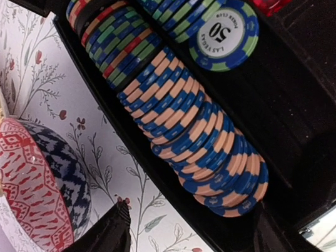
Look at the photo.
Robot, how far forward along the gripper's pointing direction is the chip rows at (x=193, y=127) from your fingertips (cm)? The chip rows at (x=193, y=127): 1.5 cm.
